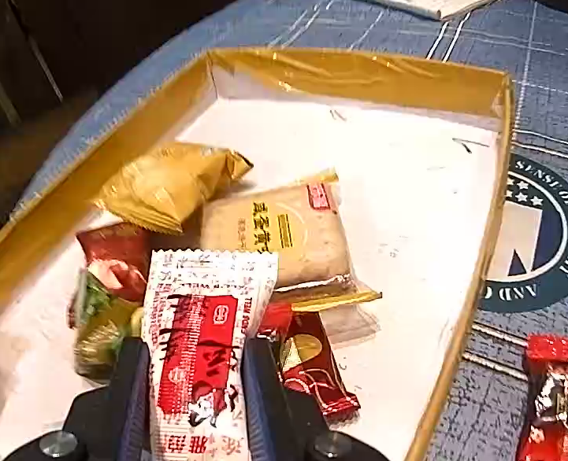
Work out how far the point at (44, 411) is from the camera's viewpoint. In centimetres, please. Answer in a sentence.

Looking through the camera, the point at (44, 411) is about 19.6 cm away.

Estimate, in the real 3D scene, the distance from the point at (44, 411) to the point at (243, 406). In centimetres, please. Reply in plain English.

Straight-line distance, the point at (44, 411) to the point at (243, 406): 14.0 cm.

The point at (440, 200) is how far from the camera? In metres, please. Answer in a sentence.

Looking through the camera, the point at (440, 200) is about 0.256 m away.

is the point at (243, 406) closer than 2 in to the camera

Nope

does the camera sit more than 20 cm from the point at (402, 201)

Yep

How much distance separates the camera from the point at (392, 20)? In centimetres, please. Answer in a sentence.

Relative to the camera, the point at (392, 20) sits at a depth of 45.1 cm.

